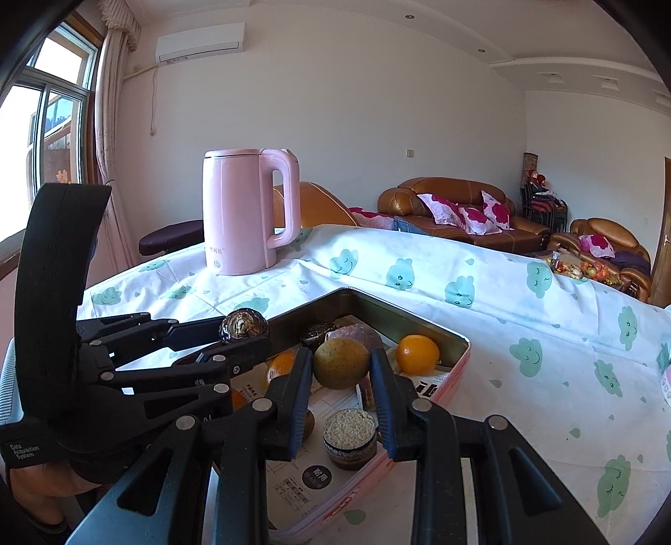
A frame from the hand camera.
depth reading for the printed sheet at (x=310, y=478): 13.3 cm
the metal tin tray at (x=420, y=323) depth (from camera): 22.7 cm
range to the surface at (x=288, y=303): 33.3 cm
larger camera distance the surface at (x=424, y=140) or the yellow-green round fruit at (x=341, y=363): the surface at (x=424, y=140)
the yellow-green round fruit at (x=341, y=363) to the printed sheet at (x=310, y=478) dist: 9.4 cm
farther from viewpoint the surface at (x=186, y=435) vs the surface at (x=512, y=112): the surface at (x=512, y=112)
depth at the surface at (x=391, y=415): 7.3 cm
